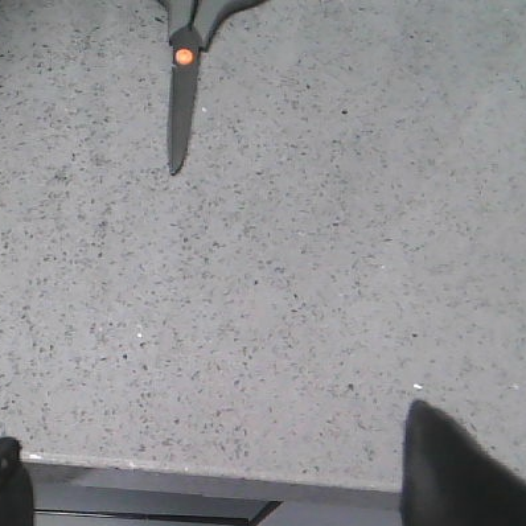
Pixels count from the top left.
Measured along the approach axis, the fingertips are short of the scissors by 31cm.
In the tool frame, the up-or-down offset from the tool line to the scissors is 8cm up.
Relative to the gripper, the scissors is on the left.
